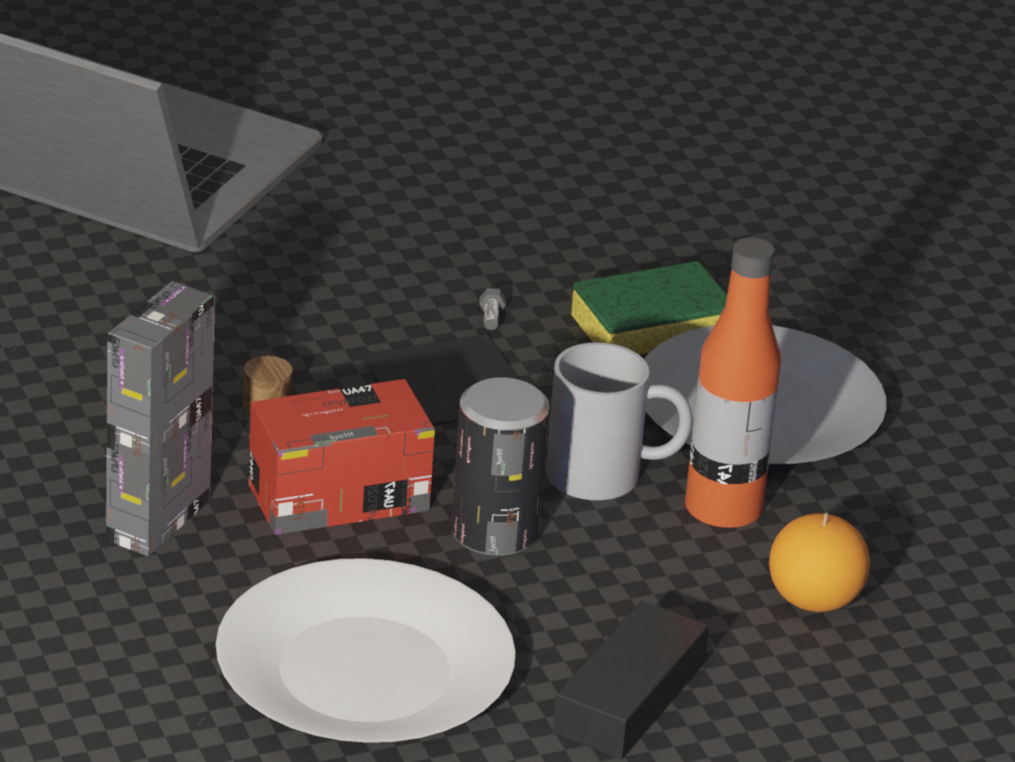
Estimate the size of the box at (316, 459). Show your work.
Physical size ≈ 14.4 cm
Opposite edges: (248, 470), (433, 443)
Size in pixels = √((433 - 248)² + (470 - 443)²) = 187 px
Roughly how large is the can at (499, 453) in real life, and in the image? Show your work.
Physical size ≈ 13.4 cm
Opposite edges: (492, 555), (506, 377)
Size in pixels = √((506 - 492)² + (555 - 377)²) = 179 px
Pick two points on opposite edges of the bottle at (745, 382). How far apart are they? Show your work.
Physical size ≈ 5.9 cm
Opposite edges: (699, 377), (777, 386)
Size in pixels = √((777 - 699)² + (386 - 377)²) = 79 px
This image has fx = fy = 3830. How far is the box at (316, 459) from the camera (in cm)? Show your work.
Depth = focal length × physical size / size in pixels = 3830 × 14.4 / 187 = 294.9 cm
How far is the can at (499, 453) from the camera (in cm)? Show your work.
Depth = focal length × physical size / size in pixels = 3830 × 13.4 / 179 = 286.7 cm
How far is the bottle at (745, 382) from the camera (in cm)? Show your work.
Depth = focal length × physical size / size in pixels = 3830 × 5.9 / 79 = 286.0 cm
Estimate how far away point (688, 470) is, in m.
2.926
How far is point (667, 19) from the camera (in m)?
3.596
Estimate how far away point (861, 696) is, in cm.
275.6
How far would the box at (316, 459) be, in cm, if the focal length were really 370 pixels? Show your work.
Depth = focal length × physical size / size in pixels = 370 × 14.4 / 187 = 28.5 cm
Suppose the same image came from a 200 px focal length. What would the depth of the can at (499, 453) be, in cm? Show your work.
Depth = focal length × physical size / size in pixels = 200 × 13.4 / 179 = 15.0 cm
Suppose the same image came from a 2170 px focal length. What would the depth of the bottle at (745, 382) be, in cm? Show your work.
Depth = focal length × physical size / size in pixels = 2170 × 5.9 / 79 = 162.1 cm
